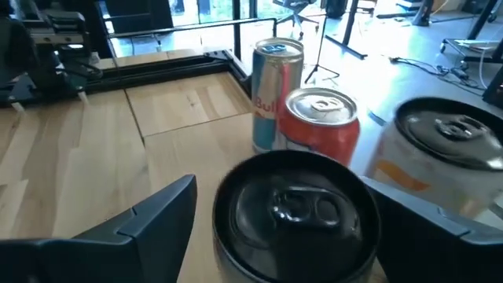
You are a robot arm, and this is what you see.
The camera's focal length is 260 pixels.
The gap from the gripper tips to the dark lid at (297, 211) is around 2.4 cm.
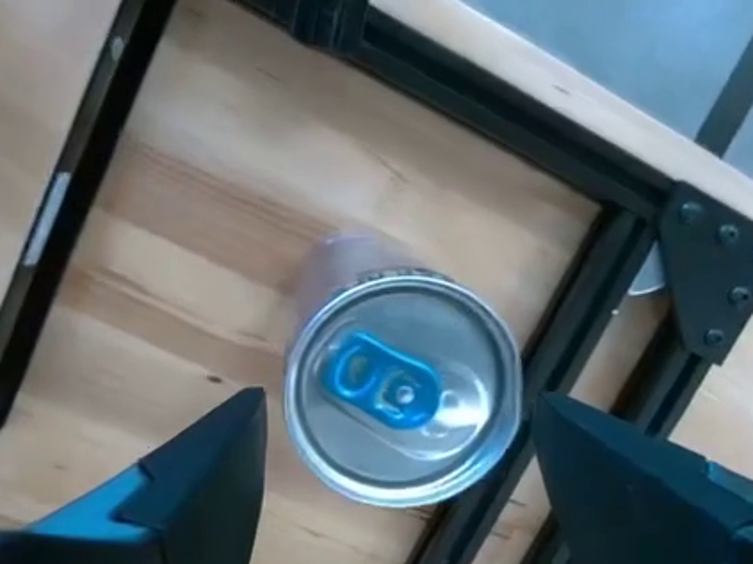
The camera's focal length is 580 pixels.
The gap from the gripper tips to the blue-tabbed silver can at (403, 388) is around 1.6 cm.
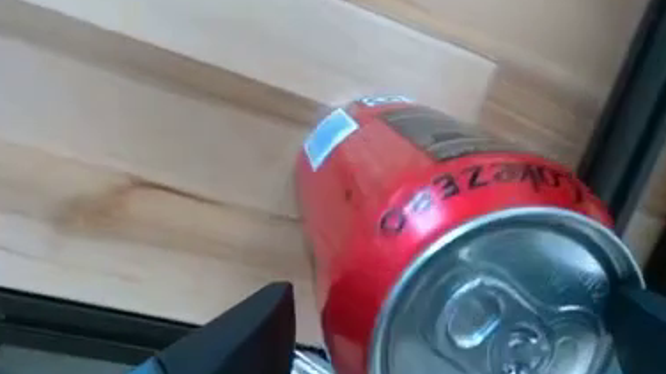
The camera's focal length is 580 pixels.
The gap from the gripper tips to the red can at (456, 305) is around 1.1 cm.
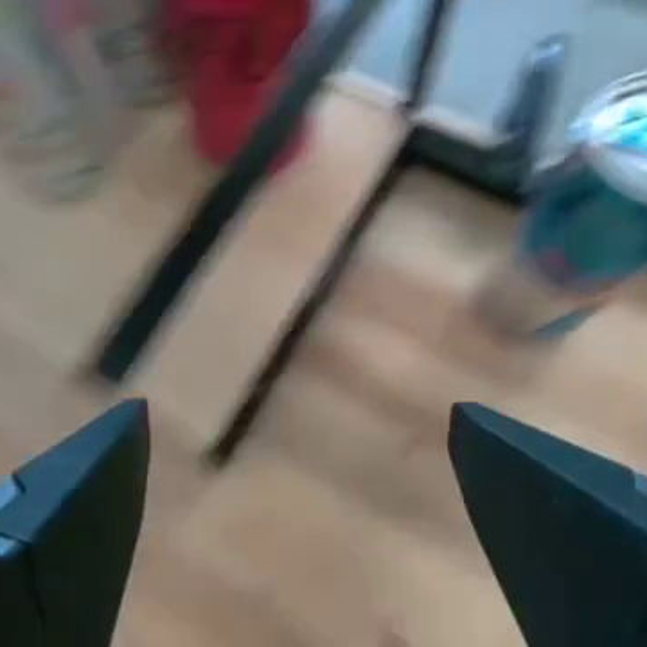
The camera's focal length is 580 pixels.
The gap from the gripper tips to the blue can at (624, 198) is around 14.5 cm.
